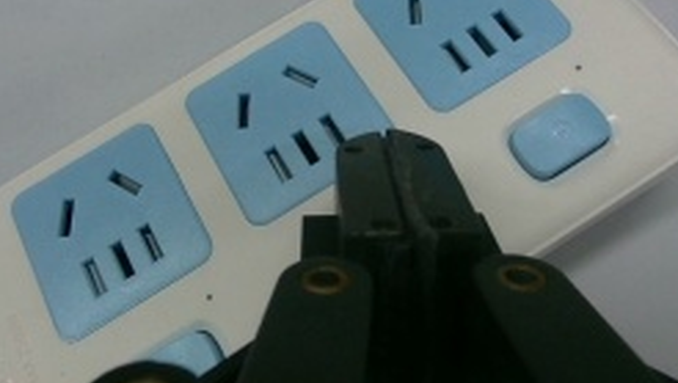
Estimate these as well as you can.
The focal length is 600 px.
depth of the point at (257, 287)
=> 11.3 centimeters
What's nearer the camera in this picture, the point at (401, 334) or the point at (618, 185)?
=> the point at (401, 334)
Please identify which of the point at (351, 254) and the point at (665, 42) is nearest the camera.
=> the point at (351, 254)
